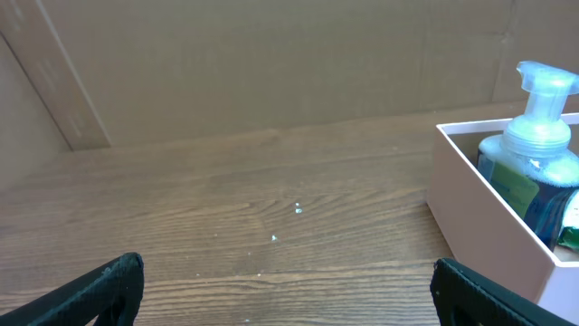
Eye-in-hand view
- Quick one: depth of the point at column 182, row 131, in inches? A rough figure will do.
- 25 in.
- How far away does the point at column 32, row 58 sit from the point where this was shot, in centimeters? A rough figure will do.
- 55 cm.
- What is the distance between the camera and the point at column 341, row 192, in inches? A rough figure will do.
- 16 in.
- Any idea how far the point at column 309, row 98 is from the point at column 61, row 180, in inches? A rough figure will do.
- 20 in.
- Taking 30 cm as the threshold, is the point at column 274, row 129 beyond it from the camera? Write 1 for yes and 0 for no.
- 1
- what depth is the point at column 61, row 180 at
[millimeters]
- 545 mm.
